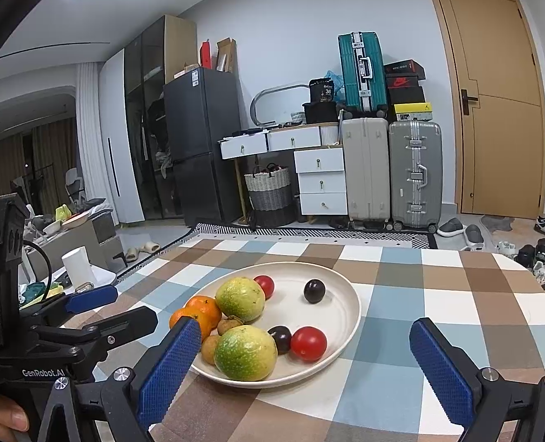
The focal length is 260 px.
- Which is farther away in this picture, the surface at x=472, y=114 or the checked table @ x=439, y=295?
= surface at x=472, y=114
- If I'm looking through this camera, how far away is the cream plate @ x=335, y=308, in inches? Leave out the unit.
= 10.2
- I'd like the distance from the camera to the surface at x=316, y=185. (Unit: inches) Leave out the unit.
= 68.7
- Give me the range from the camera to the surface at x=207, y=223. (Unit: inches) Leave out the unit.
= 91.3
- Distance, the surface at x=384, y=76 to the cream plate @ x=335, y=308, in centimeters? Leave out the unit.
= 164.5
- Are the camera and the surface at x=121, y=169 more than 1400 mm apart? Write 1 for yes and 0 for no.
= 1
